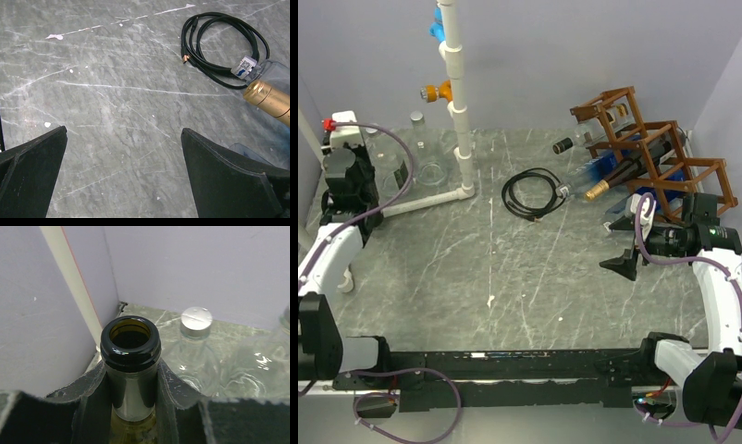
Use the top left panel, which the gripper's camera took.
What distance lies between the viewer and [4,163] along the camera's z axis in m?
0.08

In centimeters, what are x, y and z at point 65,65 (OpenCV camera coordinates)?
(-15.0, -8.2, 35.8)

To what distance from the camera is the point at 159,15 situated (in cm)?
42.4

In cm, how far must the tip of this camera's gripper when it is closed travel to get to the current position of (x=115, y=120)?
19.5

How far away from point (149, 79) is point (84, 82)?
12.1 cm

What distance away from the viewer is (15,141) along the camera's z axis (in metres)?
0.31

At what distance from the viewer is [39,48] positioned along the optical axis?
14.21 inches

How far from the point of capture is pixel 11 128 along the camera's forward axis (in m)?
0.31

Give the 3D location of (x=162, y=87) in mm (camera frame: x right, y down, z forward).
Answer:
(31, -39, 372)

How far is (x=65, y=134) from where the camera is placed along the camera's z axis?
14.4cm

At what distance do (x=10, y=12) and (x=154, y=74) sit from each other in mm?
317

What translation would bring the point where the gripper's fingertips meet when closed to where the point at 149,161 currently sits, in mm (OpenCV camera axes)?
(23, 69, 179)

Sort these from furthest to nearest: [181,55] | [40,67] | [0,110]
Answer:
1. [181,55]
2. [40,67]
3. [0,110]

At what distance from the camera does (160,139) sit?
0.34 m

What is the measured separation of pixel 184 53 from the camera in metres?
0.39

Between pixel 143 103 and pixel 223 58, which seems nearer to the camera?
pixel 143 103

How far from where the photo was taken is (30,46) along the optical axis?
14.17 inches

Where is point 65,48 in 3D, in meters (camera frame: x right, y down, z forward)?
(-0.154, -0.117, 0.369)

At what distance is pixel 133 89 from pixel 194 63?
132 millimetres

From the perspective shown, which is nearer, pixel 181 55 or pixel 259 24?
pixel 181 55

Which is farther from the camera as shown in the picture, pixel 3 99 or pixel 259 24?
pixel 259 24

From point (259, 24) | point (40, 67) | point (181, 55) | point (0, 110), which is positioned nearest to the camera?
point (0, 110)

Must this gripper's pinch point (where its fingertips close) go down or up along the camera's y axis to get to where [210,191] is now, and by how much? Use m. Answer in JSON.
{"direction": "down", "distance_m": 0.022}

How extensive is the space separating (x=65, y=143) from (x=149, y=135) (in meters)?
0.21

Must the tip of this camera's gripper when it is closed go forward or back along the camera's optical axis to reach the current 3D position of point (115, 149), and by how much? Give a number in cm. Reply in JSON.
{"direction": "forward", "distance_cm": 17.7}

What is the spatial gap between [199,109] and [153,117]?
8.9 cm

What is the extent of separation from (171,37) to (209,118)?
18.1cm
